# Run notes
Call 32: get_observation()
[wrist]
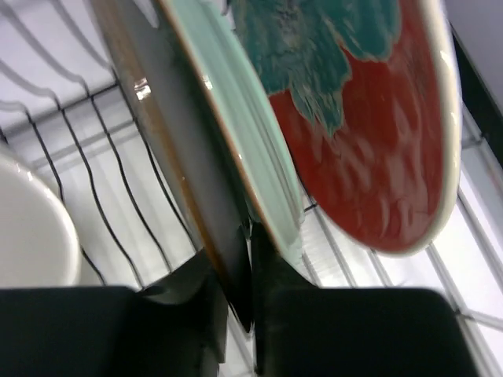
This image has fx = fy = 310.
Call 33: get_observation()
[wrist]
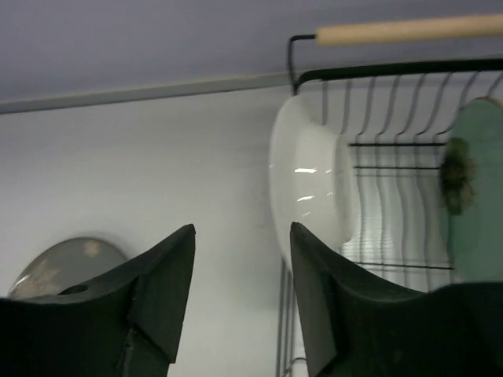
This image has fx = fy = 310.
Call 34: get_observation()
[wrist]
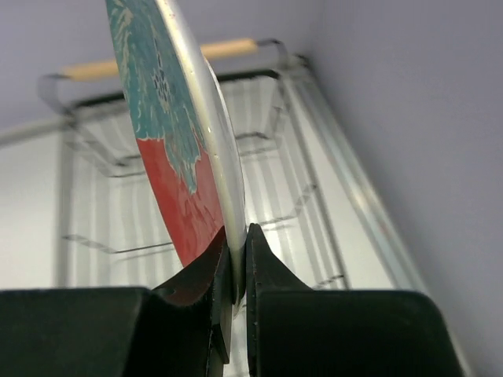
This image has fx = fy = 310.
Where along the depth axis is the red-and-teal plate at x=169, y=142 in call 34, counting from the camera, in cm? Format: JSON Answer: {"estimate_cm": 22.6}
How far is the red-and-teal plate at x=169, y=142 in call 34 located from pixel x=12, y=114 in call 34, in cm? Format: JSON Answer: {"estimate_cm": 52.7}
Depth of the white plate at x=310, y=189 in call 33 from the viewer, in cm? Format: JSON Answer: {"estimate_cm": 26.6}
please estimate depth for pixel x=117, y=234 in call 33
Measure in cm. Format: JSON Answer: {"estimate_cm": 48.6}
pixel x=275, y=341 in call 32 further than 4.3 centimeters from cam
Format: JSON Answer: {"estimate": false}
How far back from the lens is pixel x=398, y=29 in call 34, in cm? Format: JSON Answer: {"estimate_cm": 41.0}
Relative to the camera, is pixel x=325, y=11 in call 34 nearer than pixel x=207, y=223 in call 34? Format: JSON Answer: {"estimate": false}
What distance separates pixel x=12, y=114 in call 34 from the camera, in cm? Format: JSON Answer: {"estimate_cm": 56.9}
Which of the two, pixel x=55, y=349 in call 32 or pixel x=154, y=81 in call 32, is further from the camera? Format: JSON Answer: {"estimate": "pixel x=154, y=81 in call 32"}
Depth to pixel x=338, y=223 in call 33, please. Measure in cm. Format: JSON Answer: {"estimate_cm": 26.7}
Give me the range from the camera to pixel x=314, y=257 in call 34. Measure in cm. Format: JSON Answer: {"estimate_cm": 50.1}
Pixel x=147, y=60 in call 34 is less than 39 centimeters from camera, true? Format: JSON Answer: {"estimate": true}
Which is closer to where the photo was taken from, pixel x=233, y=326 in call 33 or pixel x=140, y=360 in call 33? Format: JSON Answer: {"estimate": "pixel x=140, y=360 in call 33"}
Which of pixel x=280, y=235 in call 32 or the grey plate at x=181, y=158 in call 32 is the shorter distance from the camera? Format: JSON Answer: {"estimate": "grey plate at x=181, y=158 in call 32"}
